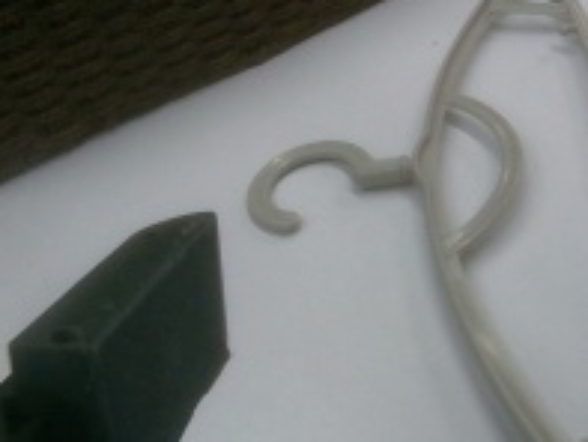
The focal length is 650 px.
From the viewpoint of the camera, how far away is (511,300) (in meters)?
0.245

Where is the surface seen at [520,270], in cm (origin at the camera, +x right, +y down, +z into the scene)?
(9.2, 2.0, 25.4)

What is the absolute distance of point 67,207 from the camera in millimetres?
364

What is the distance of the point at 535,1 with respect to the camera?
39.3 centimetres

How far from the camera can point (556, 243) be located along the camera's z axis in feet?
0.852

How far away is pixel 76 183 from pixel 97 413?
324 millimetres

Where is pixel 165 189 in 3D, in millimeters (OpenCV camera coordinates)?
(-64, -17, 354)

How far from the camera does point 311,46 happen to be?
1.436 feet

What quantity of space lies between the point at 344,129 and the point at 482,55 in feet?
0.339

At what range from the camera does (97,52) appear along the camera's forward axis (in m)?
0.383

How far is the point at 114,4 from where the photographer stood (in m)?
0.375

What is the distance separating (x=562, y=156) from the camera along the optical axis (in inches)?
11.71

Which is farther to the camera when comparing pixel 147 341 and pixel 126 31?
pixel 126 31

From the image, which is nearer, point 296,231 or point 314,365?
point 314,365

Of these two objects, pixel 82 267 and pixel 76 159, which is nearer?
pixel 82 267

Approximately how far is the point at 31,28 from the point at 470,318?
0.272 m

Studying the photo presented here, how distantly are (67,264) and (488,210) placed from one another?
0.199 m

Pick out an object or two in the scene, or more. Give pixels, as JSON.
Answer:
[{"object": "beige plastic hanger", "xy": [523, 234]}]
